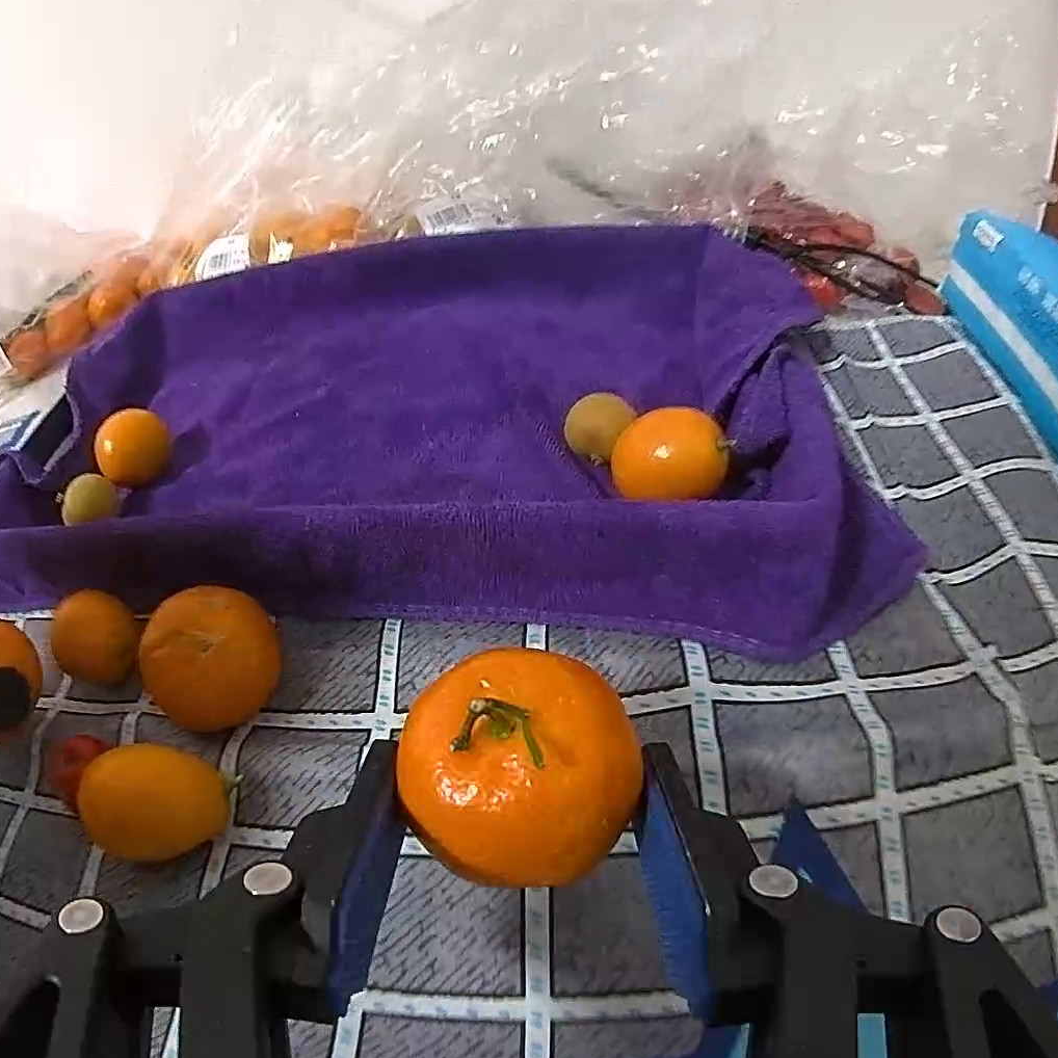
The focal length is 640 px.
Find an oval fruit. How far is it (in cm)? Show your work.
Pixel: (517, 745)
Endpoints: (396, 768), (641, 768)
Size in pixels = 641 − 396 = 245 px
Actual size ≈ 4.2 cm
Distance = focal length × actual size / size in pixels = 640 × 4.2 / 245 = 11.0 cm
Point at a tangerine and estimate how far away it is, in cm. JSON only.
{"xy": [210, 657], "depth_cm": 15.5}
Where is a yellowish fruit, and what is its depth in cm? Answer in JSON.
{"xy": [598, 417], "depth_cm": 20.1}
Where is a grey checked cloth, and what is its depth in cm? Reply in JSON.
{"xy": [950, 750], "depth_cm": 13.1}
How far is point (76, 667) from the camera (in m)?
0.166
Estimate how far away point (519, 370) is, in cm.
25.6
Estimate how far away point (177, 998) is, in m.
0.062
